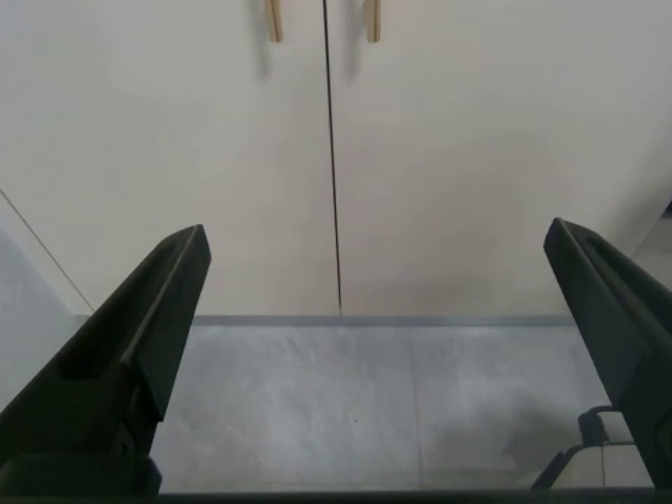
- Of the two, the surface at <303, 125> and the surface at <248, 244>, which is closest to the camera?
- the surface at <303, 125>
- What's the range from the camera to the surface at <660, 261>? (in millimetres)
- 575 millimetres.
- i need the depth for the surface at <531, 305>
(in millimetres)
- That's 656 millimetres.
- Give me the range from the camera to the surface at <524, 287>. (in millimetres)
- The surface at <524, 287> sits about 625 millimetres away.
